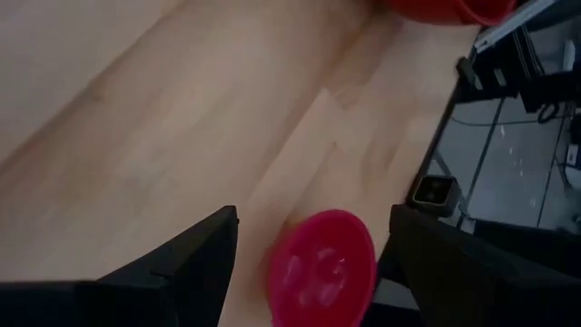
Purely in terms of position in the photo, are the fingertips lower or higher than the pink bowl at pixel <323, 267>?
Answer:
higher
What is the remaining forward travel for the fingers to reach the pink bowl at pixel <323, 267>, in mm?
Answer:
138
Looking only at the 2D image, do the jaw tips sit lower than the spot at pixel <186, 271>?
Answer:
no
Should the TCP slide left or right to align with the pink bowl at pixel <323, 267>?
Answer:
right
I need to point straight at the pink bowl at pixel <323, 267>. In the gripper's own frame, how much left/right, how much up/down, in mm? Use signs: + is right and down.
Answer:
19, 134
